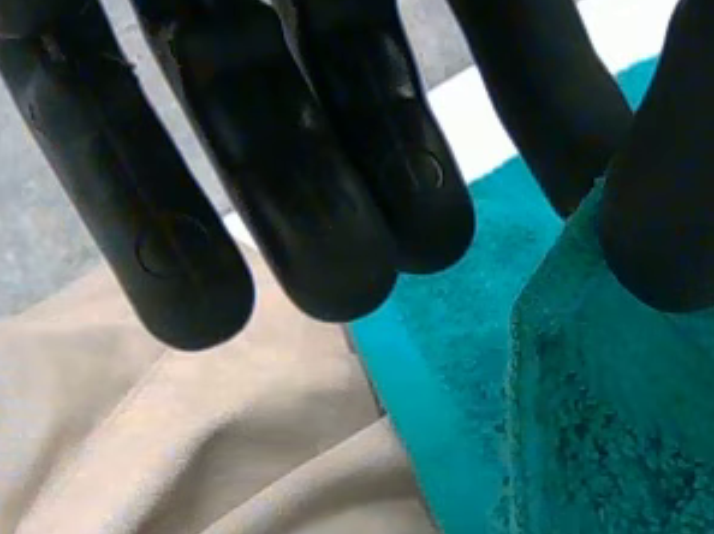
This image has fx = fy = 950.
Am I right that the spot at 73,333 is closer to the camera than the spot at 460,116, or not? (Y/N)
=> Y
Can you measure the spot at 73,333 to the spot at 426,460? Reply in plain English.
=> ~127 mm
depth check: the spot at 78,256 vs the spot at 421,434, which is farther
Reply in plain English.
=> The spot at 78,256 is further away.
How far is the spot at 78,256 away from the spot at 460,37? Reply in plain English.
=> Roughly 325 mm.
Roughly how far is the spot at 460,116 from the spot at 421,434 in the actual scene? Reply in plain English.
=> Just about 475 mm.
